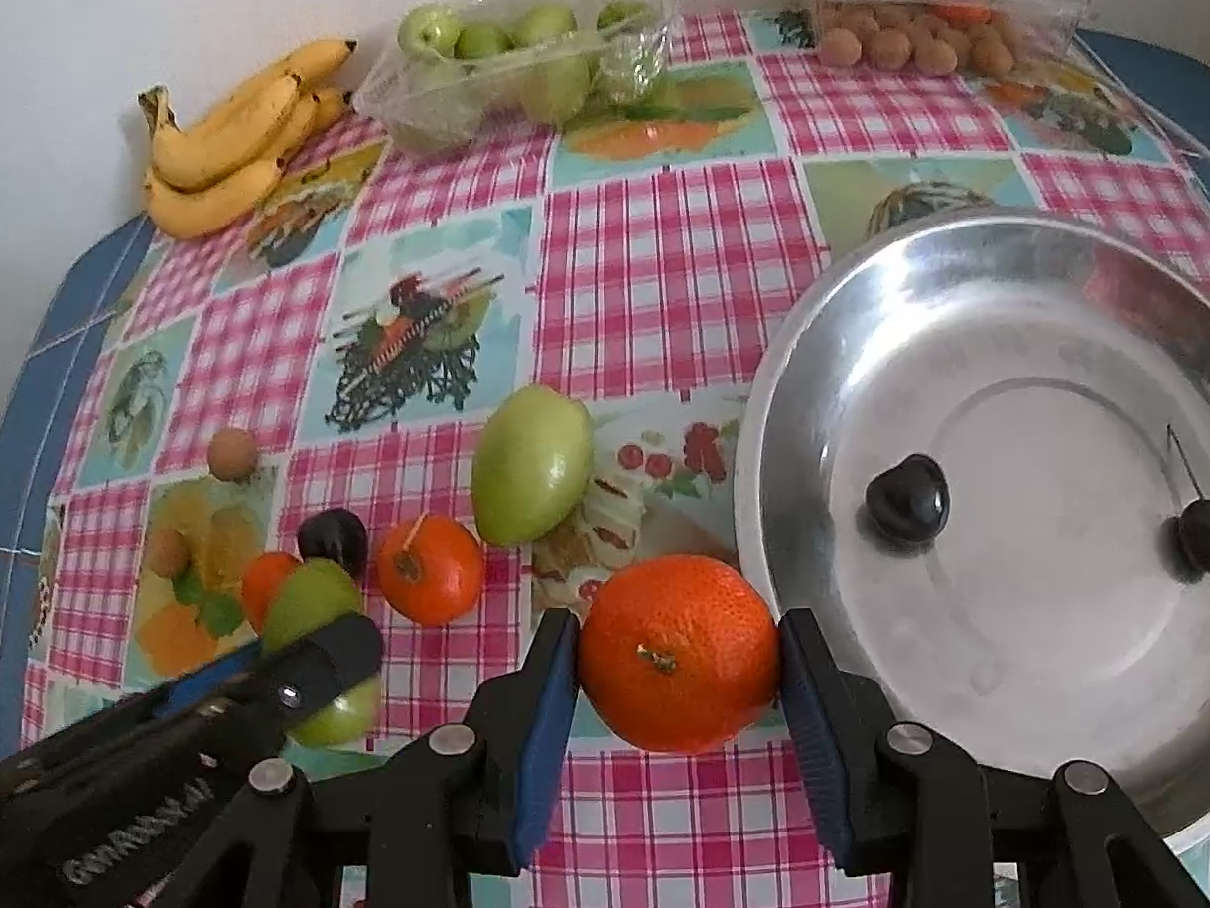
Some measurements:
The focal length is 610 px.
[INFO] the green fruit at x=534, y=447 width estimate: 38 millimeters
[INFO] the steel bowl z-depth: 200 millimeters
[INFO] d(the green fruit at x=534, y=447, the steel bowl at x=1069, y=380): 201 millimeters
